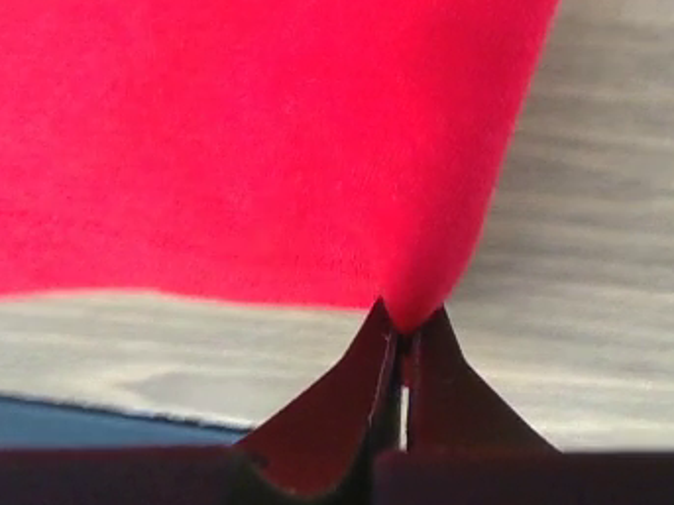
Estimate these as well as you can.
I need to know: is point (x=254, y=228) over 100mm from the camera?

yes

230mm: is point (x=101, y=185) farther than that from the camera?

no

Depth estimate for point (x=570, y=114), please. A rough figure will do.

110mm

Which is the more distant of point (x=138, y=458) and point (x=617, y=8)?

point (x=617, y=8)

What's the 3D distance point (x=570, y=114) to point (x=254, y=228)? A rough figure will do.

62mm

